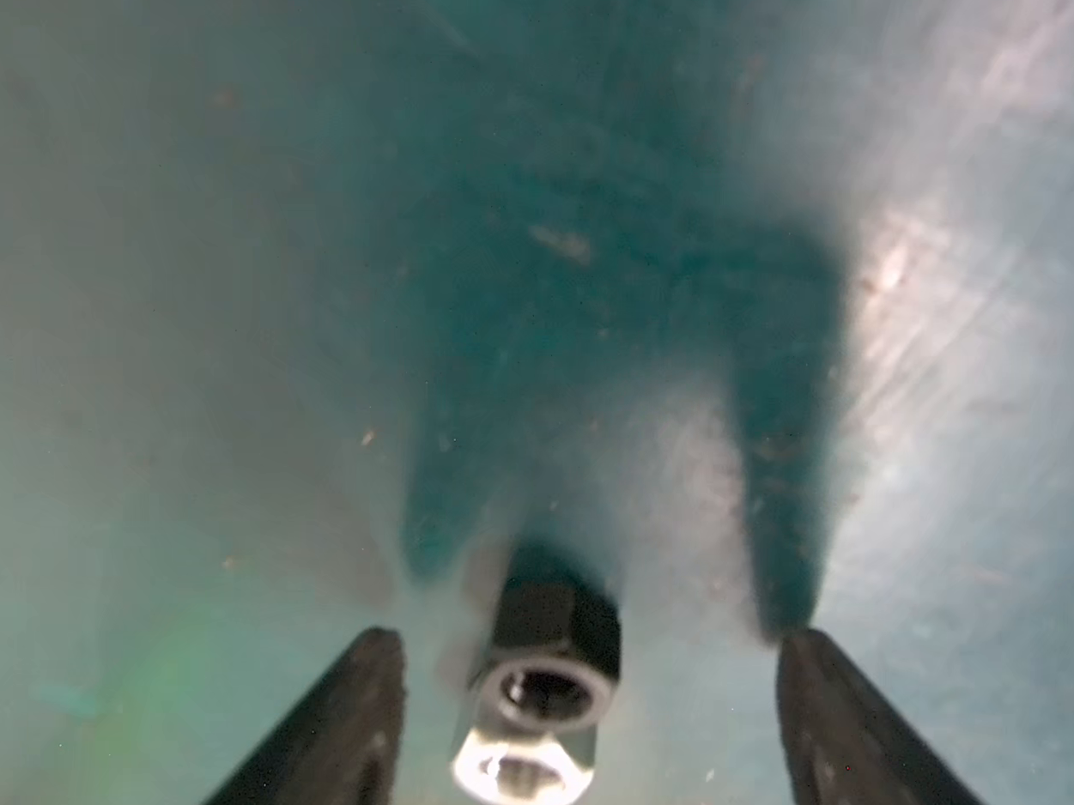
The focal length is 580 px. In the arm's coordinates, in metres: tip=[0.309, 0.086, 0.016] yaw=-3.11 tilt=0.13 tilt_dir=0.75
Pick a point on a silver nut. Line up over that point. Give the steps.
Silver nut: pixel (524, 771)
Going straight down, the gripper lands at: (572, 670)
Offset right in the picture ≈ -0.008 m
Offset up in the picture ≈ -0.022 m
Picture right, in the arm's axes = (cos(yaw), sin(yaw)) = (cos(-3.11), sin(-3.11)) = (-1.000, -0.032)
Picture up, in the arm's axes = (-sin(yaw), cos(yaw)) = (0.032, -1.000)
Move = offset right × picture right + offset up × picture up = -0.008 × (-1.000, -0.032) + (-0.022) × (0.032, -1.000) = (0.007, 0.022) m
New position = tip + move = (0.309, 0.086) + (0.007, 0.022) = (0.316, 0.108) m
Length of the move = √(0.007² + 0.022²) = 0.023 m
Already lined up (within 0.02 m)? 0.023 ≥ 0.02, so no
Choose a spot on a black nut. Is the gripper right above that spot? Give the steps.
Black nut: pixel (553, 620)
Going straight down, the gripper lands at: (572, 670)
Offset right in the picture ≈ -0.003 m
Offset up in the picture ≈ 0.012 m
Picture right, in the arm's axes = (cos(yaw), sin(yaw)) = (cos(-3.11), sin(-3.11)) = (-1.000, -0.032)
Picture up, in the arm's axes = (-sin(yaw), cos(yaw)) = (0.032, -1.000)
Move = offset right × picture right + offset up × picture up = -0.003 × (-1.000, -0.032) + 0.012 × (0.032, -1.000) = (0.003, -0.012) m
New position = tip + move = (0.309, 0.086) + (0.003, -0.012) = (0.312, 0.074) m
Length of the move = √(0.003² + (-0.012)²) = 0.012 m
Lined up (within 0.02 m)? 0.012 < 0.02, so yes
